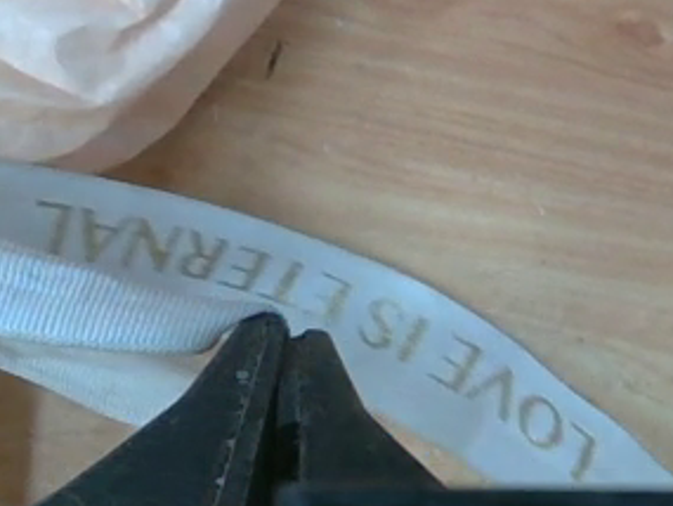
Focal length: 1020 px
the spot at pixel [629, 195] or the spot at pixel [133, 1] in front: The spot at pixel [133, 1]
the spot at pixel [175, 74] / the spot at pixel [577, 251] distance: 8.3 cm
the spot at pixel [544, 405] range from camera: 18.9 cm
the spot at pixel [175, 74] camera depth: 17.0 cm
the spot at pixel [258, 381] z-depth: 11.5 cm
depth at the spot at pixel [577, 251]: 19.5 cm
the spot at pixel [201, 187] distance from lens: 19.4 cm
point-to-point distance the spot at pixel [258, 381]–the spot at pixel [201, 187]: 8.6 cm
